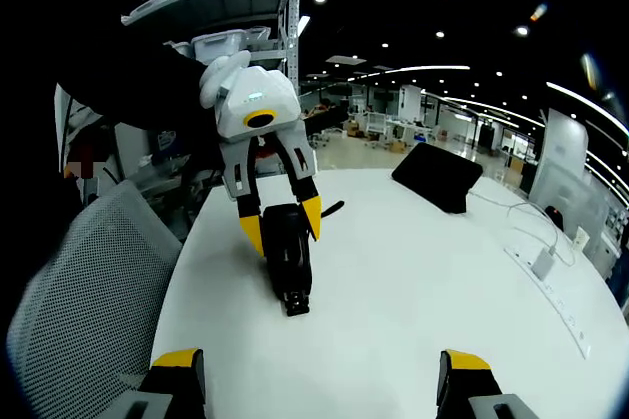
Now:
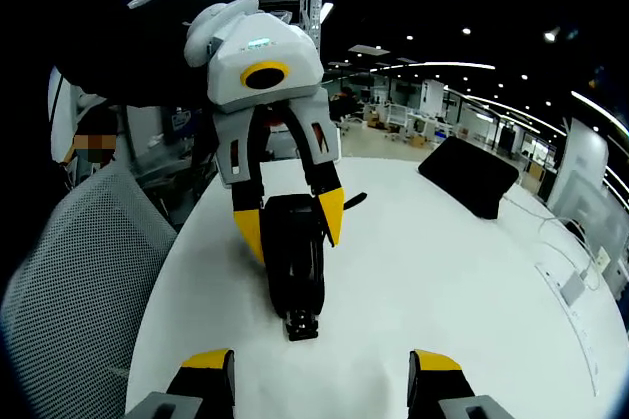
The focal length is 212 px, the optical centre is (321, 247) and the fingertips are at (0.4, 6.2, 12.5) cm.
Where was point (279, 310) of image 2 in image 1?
[278, 293]
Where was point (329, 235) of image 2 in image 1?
[312, 232]
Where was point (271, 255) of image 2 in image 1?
[272, 248]
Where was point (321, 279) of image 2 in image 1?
[308, 265]
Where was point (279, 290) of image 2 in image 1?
[277, 275]
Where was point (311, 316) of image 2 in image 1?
[302, 294]
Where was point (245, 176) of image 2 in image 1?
[247, 191]
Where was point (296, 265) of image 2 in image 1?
[289, 251]
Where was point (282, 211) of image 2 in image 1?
[276, 216]
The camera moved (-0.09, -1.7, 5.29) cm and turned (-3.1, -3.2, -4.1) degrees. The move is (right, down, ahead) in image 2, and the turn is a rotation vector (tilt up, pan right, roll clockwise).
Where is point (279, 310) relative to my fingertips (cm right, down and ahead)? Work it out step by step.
Same point in image 1: (278, 293)
Lens distortion: small
Corrected for the turn = (278, 293) rotated by (3.1, 3.2, 4.1) degrees = (288, 278)
Shift in y = 278 − 310 = -32 px
Pixels from centre = 278 − 247 = 31 px
Depth = (focal length × move down − pixels from centre × move ahead) / shift = (212 × (-1.7) − 31 × 5.29) / (-32) = (-360.4 − 163.99) / (-32) = -524.39 / (-32) = 16.4 cm
Right of the camera ≈ -3.4 cm
Down from the camera ≈ 5.1 cm
Offset = (right, down, depth) − fingertips = (-3.4, 5.1, 16.4) − (0.4, 6.2, 12.5) = (-3.8, -1.1, 3.9) cm
Would closing now pinch that exact spot? no
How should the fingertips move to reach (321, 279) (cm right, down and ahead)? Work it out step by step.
Same point in image 1: (308, 265)
Lens distortion: small
Corrected for the turn = (308, 265) rotated by (3.1, 3.2, 4.1) degrees = (319, 253)
Shift in y = 253 − 279 = -26 px
Pixels from centre = 253 − 247 = 6 px
Depth = (focal length × move down − pixels from centre × move ahead) / shift = (212 × (-1.7) − 6 × 5.29) / (-26) = (-360.4 − 31.74) / (-26) = -392.14 / (-26) = 15.1 cm
Right of the camera = (x − centre x) × depth / focal length = (321 − 321) × 15.1 / 212 = 0.0 cm
Down from the camera = (y − centre y) × depth / focal length = (279 − 247) × 15.1 / 212 = 2.3 cm
Offset = (right, down, depth) − fingertips = (0.0, 2.3, 15.1) − (0.4, 6.2, 12.5) = (-0.4, -3.9, 2.6) cm
Would closing now pinch that exact spot? no
